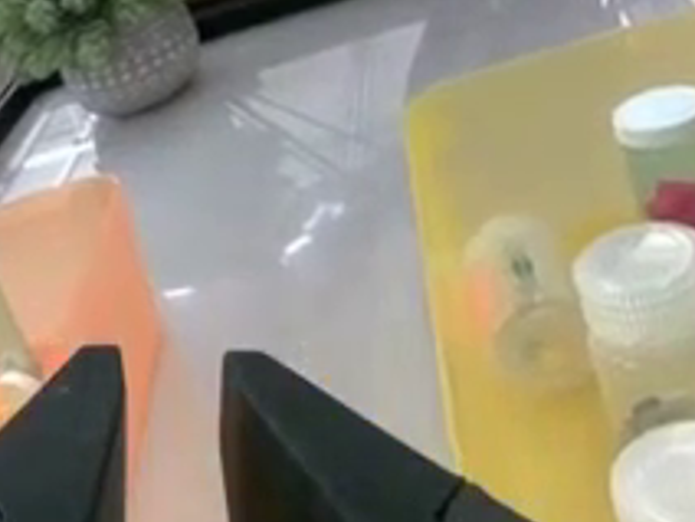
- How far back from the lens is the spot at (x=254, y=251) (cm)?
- About 49.4 cm from the camera.
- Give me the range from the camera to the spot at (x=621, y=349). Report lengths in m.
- That's 0.320 m.
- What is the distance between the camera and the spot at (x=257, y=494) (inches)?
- It's 3.6 in away.
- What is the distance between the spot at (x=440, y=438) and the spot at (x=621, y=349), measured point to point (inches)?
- Roughly 2.6 in in a straight line.
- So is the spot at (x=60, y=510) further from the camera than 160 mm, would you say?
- no
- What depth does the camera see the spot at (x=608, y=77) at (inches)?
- That's 17.7 in.
